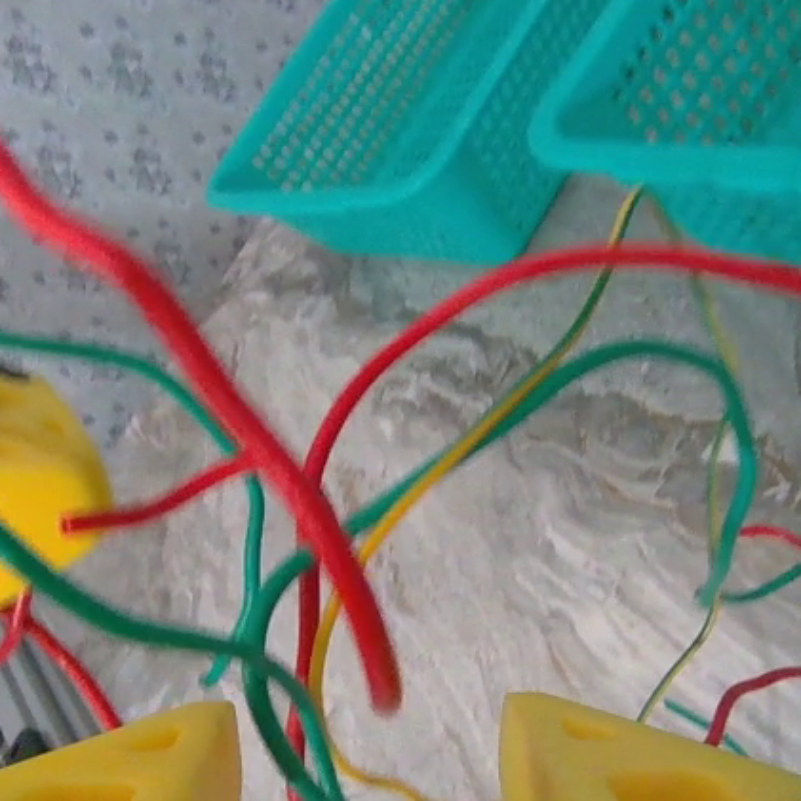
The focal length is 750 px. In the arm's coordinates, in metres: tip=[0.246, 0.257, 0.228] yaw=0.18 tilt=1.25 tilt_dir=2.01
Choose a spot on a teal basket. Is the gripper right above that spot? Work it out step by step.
Teal basket: pixel (792, 126)
Spot straight below the gripper: below the image
Offset right in the image ≈ 0.120 m
Offset up in the image ≈ 0.314 m
Image right, in the arm's axes = (cos(yaw), sin(yaw)) = (cos(0.18), sin(0.18)) = (0.984, 0.179)
Image up, in the arm's axes = (-sin(yaw), cos(yaw)) = (-0.179, 0.984)
Move = offset right × image right + offset up × image up = 0.120 × (0.984, 0.179) + 0.314 × (-0.179, 0.984) = (0.062, 0.330) m
New position = tip + move = (0.246, 0.257) + (0.062, 0.330) = (0.308, 0.587) m
Length of the move = √(0.062² + 0.330²) = 0.336 m
Lined up (within 0.02 m)? 0.336 ≥ 0.02, so no
